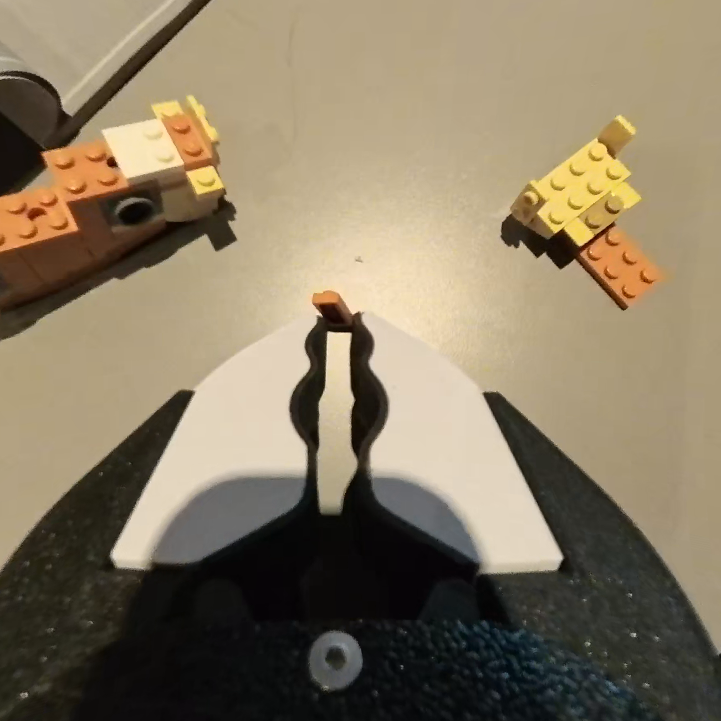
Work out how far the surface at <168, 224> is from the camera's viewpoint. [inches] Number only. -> 5.9
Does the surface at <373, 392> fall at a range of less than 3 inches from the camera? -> No.
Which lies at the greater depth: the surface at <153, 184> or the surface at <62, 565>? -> surface at <153, 184>
